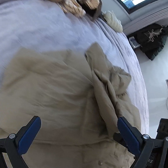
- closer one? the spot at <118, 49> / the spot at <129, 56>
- the spot at <118, 49>
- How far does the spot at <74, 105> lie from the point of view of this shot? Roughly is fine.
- 17 centimetres
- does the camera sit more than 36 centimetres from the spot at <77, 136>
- nope
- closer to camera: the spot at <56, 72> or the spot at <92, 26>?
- the spot at <56, 72>
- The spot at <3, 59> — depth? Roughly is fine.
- 15 centimetres
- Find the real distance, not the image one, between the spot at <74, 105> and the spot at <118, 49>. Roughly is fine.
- 62 centimetres
